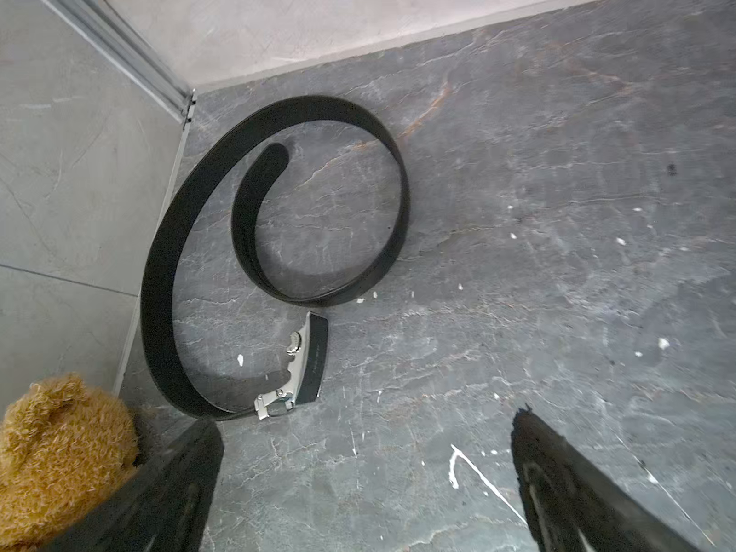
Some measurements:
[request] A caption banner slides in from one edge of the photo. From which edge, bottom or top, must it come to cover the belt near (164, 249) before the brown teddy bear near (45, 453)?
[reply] Top.
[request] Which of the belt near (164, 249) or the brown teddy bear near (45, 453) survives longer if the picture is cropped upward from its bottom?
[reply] The belt.
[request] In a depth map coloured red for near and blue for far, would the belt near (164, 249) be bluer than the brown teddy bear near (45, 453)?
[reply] Yes.
